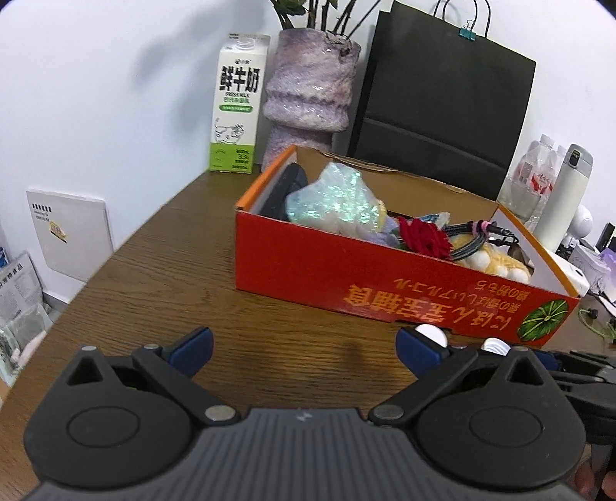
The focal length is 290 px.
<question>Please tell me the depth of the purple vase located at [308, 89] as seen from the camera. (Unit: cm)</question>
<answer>33.9 cm or so.</answer>
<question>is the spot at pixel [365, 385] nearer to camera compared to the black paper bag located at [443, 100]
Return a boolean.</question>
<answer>true</answer>
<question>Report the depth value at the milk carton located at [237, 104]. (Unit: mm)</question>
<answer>The depth is 384 mm.</answer>
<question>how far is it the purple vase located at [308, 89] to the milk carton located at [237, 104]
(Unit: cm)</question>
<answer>Estimated: 11.6 cm.</answer>
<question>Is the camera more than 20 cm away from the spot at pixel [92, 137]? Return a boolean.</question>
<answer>true</answer>
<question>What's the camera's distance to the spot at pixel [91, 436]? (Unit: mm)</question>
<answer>About 39 mm from the camera.</answer>
